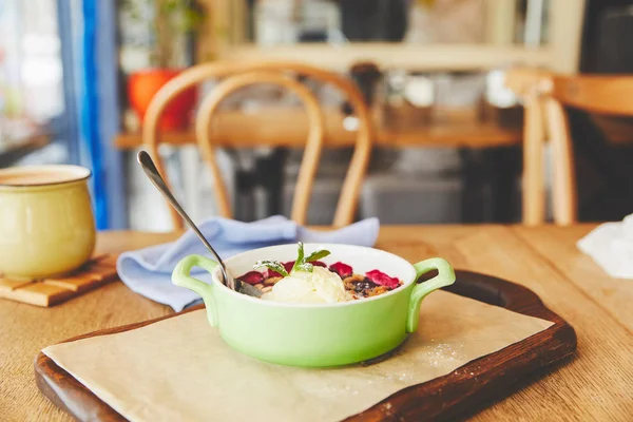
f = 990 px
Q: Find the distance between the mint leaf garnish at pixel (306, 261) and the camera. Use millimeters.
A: Its depth is about 713 millimeters.
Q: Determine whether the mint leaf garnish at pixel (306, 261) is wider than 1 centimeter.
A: yes
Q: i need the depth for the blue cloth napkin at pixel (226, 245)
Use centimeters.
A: I'd say 90.8 centimeters.
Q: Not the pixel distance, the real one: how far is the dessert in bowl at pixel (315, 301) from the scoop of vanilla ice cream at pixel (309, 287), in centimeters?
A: Just about 1.1 centimeters.
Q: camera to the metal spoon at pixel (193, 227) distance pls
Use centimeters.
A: I'd estimate 71.9 centimeters.
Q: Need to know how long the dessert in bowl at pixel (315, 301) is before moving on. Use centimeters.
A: 18.1 centimeters end to end.
